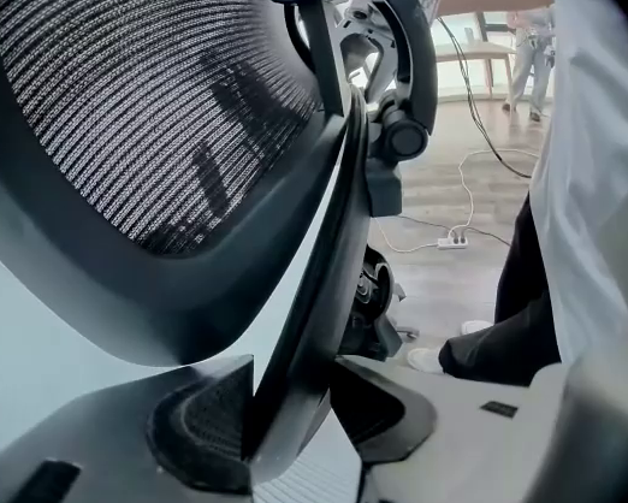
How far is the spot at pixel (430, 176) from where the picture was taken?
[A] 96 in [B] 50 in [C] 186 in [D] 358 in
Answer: [B]
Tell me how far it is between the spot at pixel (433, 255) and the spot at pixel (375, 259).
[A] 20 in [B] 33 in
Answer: [B]
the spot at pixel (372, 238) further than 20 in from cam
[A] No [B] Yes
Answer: [B]
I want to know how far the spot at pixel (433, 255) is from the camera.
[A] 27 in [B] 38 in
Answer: [B]
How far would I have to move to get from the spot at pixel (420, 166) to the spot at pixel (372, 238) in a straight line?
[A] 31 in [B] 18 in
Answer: [A]
